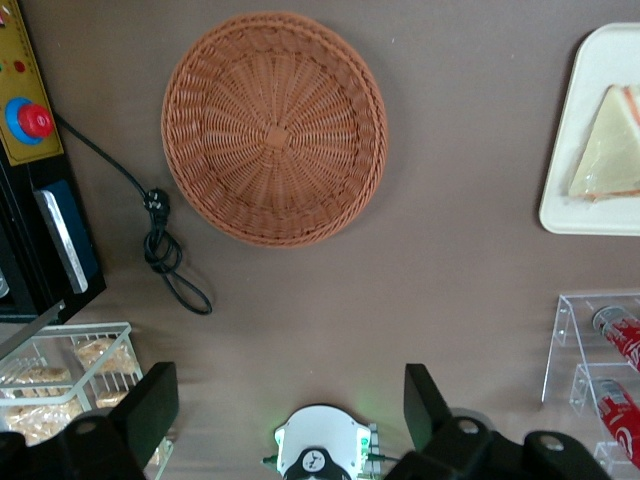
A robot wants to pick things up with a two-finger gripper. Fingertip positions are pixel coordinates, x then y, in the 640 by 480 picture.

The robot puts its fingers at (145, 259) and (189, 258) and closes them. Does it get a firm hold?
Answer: Yes

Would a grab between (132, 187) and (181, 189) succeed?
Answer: No

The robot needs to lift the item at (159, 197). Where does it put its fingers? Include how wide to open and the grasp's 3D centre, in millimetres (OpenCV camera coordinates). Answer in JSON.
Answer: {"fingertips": [[141, 230], [174, 232]], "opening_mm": 56, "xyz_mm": [-263, -22, 618]}

